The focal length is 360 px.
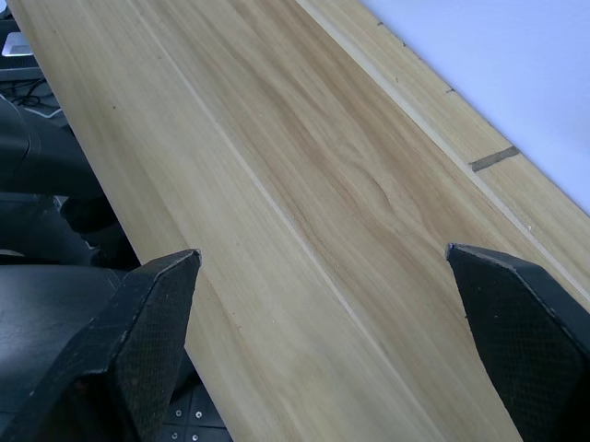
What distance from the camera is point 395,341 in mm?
208

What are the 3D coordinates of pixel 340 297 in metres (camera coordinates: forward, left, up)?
(0.218, -0.027, -0.046)

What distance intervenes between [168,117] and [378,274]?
190mm

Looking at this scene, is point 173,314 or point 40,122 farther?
point 40,122

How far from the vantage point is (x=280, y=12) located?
31.3 centimetres

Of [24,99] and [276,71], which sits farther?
[24,99]

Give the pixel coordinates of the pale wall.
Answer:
(516, 64)

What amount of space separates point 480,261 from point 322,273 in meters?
0.141

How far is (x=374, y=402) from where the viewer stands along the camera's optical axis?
0.195 meters

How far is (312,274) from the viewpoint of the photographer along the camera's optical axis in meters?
0.224

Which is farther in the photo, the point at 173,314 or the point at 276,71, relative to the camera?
the point at 276,71

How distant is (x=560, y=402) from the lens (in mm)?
61

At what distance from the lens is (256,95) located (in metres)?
0.277

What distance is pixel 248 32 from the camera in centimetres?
30.3

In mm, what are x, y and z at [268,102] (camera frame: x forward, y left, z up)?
(274, 21, 91)

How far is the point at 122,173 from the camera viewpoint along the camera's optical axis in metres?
0.250

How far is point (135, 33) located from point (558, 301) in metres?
0.349

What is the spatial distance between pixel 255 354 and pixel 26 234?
0.861m
